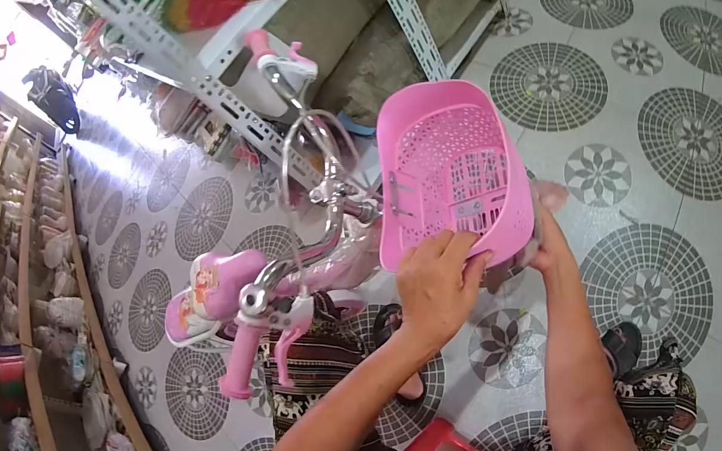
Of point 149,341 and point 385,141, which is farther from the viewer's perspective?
point 149,341

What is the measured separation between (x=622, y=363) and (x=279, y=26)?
3.507ft

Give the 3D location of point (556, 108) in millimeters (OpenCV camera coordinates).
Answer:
(580, -344, 941)

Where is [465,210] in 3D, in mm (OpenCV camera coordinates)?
(159, -23, 547)

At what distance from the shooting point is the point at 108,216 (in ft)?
6.725

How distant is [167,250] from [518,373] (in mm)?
1497

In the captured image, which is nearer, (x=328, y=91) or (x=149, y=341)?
(x=328, y=91)

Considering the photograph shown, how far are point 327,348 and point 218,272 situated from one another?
0.870 ft

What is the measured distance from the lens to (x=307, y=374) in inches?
19.44

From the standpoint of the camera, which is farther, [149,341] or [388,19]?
[149,341]

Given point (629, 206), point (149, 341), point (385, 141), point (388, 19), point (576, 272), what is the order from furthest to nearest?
point (149, 341) → point (388, 19) → point (629, 206) → point (385, 141) → point (576, 272)

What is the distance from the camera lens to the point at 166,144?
6.947 ft

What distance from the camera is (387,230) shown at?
0.475 meters

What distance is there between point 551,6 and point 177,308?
62.63 inches

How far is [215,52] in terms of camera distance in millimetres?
567

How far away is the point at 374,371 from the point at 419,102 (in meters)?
0.346

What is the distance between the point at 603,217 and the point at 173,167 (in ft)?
6.422

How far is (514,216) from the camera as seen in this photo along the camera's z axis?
47.9cm

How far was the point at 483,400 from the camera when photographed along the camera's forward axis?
29.74 inches

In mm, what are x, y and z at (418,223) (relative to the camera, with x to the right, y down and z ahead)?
(82, -2, 518)

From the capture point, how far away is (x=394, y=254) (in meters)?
0.462

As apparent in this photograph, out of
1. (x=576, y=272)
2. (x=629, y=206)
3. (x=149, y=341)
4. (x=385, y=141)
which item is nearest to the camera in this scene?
(x=576, y=272)

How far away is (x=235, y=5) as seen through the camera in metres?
0.602
